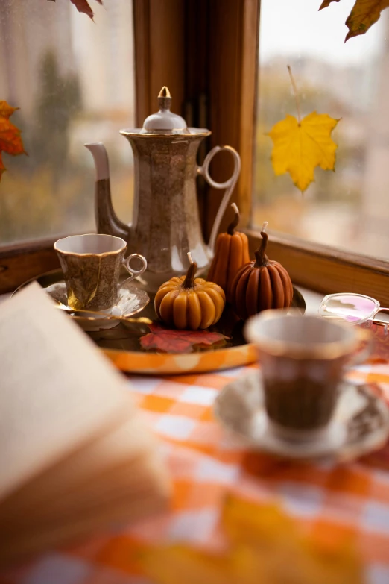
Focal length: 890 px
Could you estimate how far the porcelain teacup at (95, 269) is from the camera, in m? 0.849 m
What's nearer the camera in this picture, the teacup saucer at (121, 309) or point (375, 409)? point (375, 409)
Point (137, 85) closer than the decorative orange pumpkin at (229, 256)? nope
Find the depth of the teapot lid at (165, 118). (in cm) 92.8 cm
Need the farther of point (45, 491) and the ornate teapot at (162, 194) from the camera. the ornate teapot at (162, 194)
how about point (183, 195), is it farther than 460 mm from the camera yep
